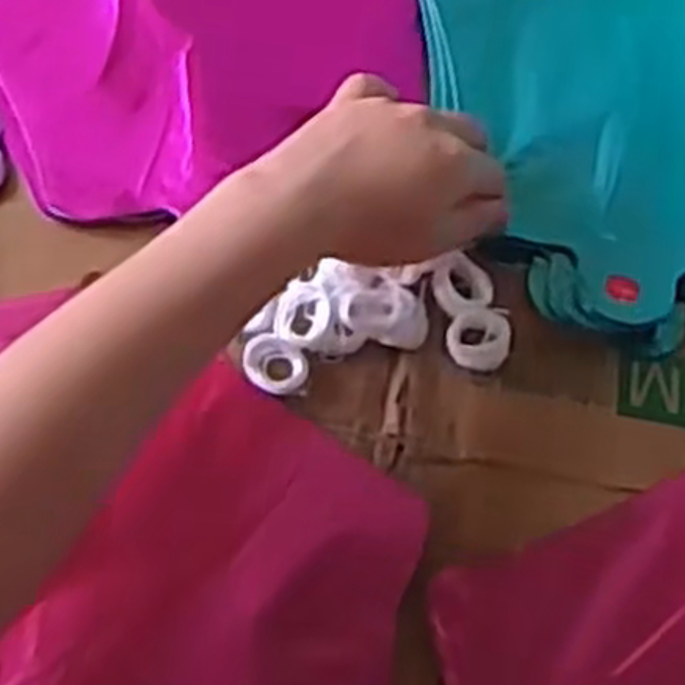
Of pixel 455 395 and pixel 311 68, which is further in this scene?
pixel 311 68

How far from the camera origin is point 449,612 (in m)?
0.48

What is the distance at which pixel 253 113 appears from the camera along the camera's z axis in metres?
0.58

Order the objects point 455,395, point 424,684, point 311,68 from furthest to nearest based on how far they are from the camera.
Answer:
point 311,68 > point 455,395 > point 424,684

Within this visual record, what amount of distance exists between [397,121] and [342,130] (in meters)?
0.03

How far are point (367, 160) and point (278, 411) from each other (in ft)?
0.38

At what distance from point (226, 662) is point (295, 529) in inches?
2.23

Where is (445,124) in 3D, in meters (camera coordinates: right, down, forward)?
(0.045, -0.094, 0.503)

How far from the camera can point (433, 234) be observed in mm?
487

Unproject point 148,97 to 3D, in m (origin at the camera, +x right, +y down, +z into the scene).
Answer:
(-0.095, -0.120, 0.571)

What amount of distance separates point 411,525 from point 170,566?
0.10m

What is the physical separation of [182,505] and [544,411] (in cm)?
16.0

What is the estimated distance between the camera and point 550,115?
586 mm

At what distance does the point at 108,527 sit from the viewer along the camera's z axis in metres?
0.48

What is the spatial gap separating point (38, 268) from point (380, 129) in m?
0.17

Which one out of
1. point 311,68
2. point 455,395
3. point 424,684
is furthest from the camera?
point 311,68

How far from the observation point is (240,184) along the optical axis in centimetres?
44.8

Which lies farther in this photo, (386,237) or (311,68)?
(311,68)

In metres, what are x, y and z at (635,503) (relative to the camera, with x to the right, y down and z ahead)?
(0.122, 0.066, 0.503)

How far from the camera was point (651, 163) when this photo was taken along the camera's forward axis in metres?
0.57

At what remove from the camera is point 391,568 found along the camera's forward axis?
48.5cm

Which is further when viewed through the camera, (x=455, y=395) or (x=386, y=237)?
(x=455, y=395)

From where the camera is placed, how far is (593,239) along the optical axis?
21.58 inches
